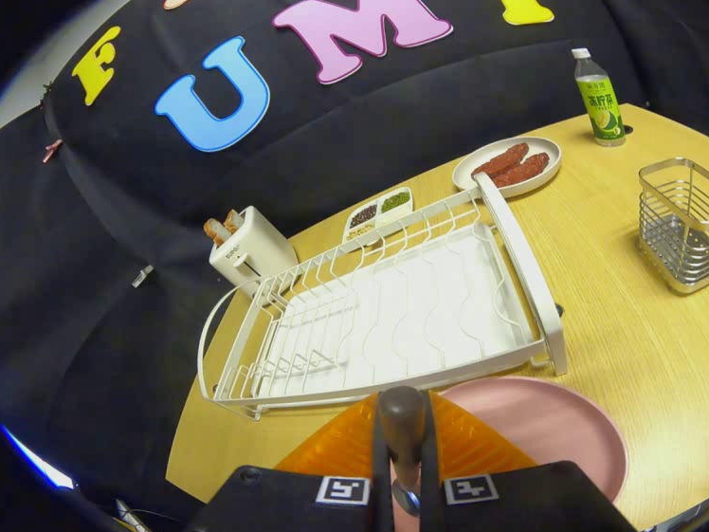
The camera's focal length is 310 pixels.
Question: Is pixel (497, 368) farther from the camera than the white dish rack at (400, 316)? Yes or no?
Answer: no

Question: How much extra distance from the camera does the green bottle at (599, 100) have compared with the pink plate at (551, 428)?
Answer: ~0.13 m

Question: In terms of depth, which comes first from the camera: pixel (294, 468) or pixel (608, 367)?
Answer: pixel (294, 468)

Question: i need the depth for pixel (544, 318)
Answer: ~0.17 m

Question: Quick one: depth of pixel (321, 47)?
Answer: ~0.55 m

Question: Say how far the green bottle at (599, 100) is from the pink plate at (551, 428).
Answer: ~0.53 m

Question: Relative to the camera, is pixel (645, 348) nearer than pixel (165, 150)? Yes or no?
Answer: yes

